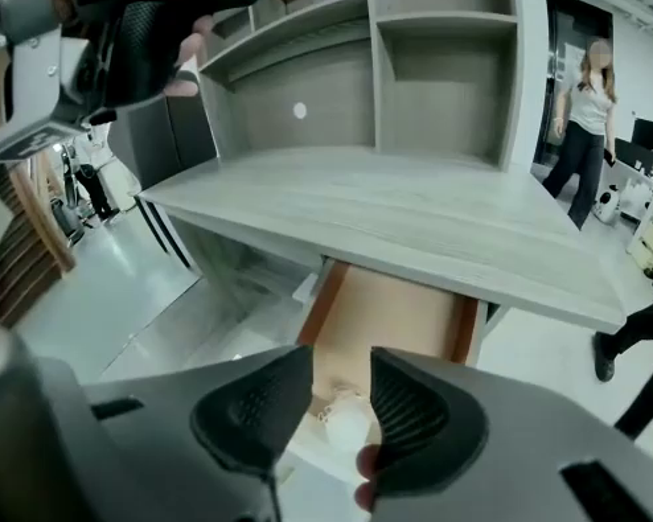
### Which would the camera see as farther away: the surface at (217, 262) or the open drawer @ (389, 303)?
the surface at (217, 262)

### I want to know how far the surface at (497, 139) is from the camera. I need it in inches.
about 12.1in

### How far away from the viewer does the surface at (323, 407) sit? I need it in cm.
about 22.5cm

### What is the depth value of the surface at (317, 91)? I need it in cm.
about 46.7cm

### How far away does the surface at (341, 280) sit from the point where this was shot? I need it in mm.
about 295mm

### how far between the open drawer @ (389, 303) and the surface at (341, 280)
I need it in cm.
about 7.7cm

